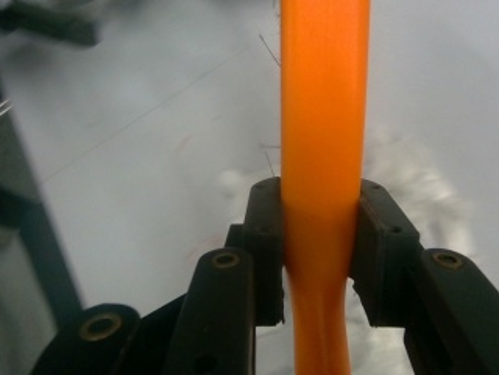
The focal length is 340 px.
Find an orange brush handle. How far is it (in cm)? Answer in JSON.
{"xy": [323, 24], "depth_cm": 7.8}
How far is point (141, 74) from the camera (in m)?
0.272
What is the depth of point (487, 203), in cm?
20.8
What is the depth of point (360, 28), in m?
0.080
